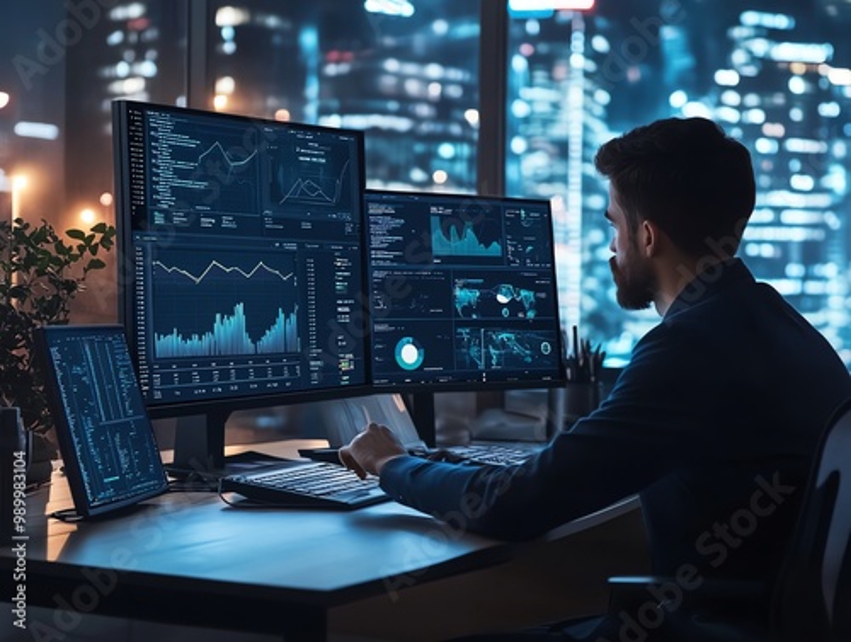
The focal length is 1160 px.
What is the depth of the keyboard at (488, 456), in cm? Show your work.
Edges: (446, 450), (540, 450)
Physical size ~ 18.8 cm
Size in the image = 540 - 446 = 94 px
Depth = focal length * physical size / size in the image = 1160 * 18.8 / 94 = 232.0 cm
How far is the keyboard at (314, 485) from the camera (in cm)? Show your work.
Edges: (220, 483), (387, 496)
Physical size ~ 27.7 cm
Size in the image = sqrt((387 - 220)**2 + (496 - 483)**2) = 168 px
Depth = focal length * physical size / size in the image = 1160 * 27.7 / 168 = 191.3 cm
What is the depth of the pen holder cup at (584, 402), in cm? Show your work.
Edges: (570, 382), (570, 426)
Physical size ~ 10.6 cm
Size in the image = 426 - 382 = 44 px
Depth = focal length * physical size / size in the image = 1160 * 10.6 / 44 = 279.5 cm
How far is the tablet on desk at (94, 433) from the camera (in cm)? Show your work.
Edges: (78, 326), (124, 509)
Physical size ~ 28.8 cm
Size in the image = sqrt((124 - 78)**2 + (509 - 326)**2) = 189 px
Depth = focal length * physical size / size in the image = 1160 * 28.8 / 189 = 176.8 cm
